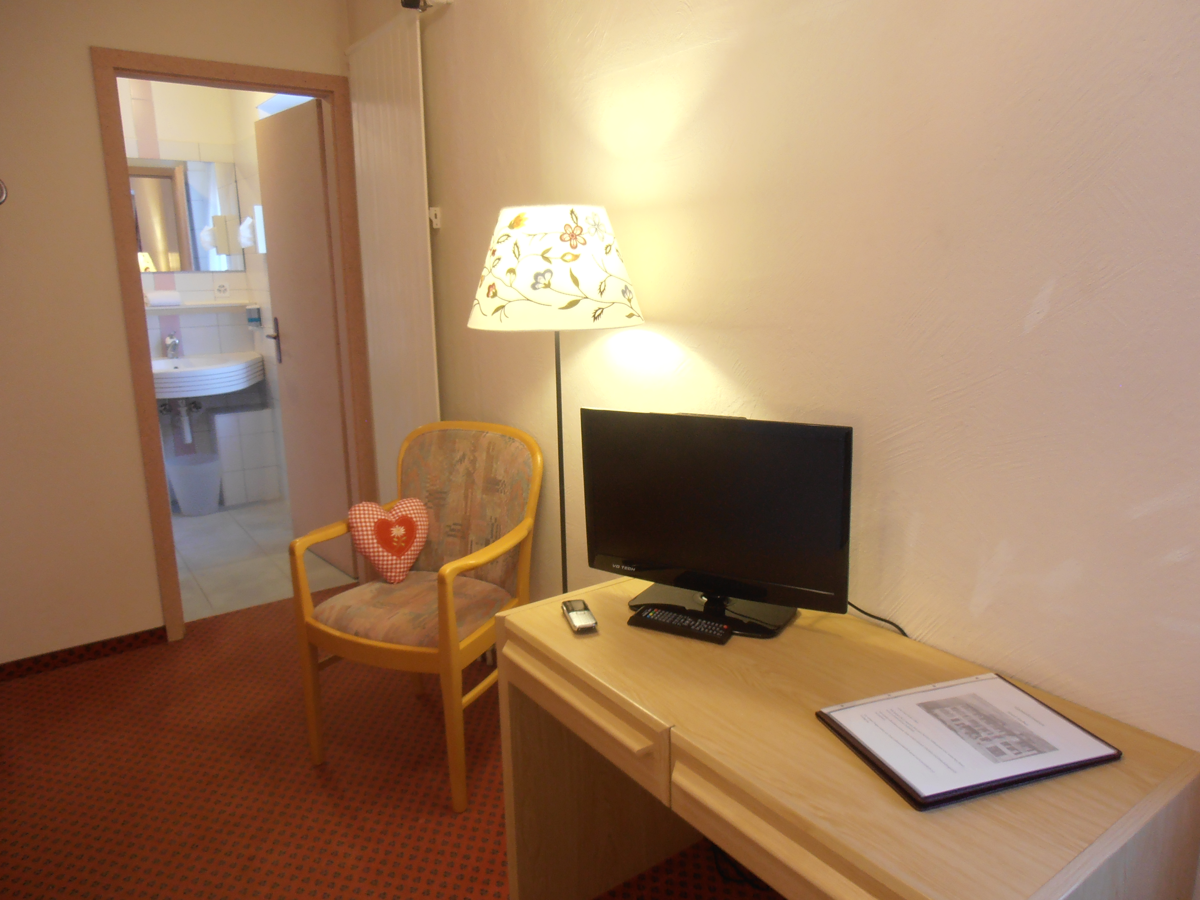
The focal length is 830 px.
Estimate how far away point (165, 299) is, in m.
4.61
